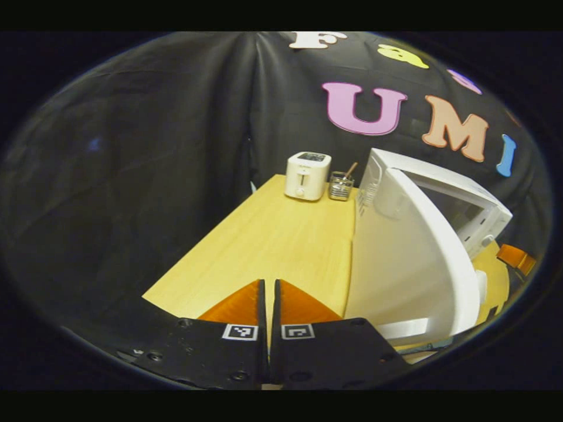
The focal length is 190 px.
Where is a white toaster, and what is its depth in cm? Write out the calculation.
Position in the image: (307, 176)
Endpoints: (286, 172), (326, 179)
Size in the image = √((326 − 286)² + (179 − 172)²) = 41 px
True size ≈ 13.3 cm
Distance from the camera = focal length × true size ÷ size in the image = 190 × 13.3 ÷ 41 = 61.6 cm
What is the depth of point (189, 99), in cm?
46.1
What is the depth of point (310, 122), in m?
0.671
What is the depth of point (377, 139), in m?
0.589
